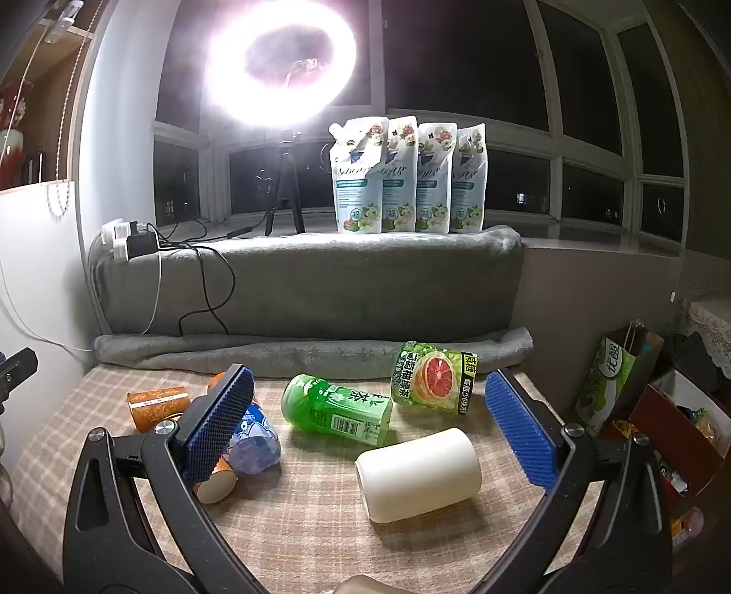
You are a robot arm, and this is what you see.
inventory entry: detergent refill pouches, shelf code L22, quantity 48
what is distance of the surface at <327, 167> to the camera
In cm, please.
110.5 cm

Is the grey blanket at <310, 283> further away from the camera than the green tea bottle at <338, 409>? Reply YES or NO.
YES

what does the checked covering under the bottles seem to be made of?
it seems to be made of woven fabric.

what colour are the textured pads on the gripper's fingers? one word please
blue

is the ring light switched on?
yes, the ring light is glowing brightly.

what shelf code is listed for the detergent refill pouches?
shelf code L22

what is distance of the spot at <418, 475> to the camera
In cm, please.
18.0 cm

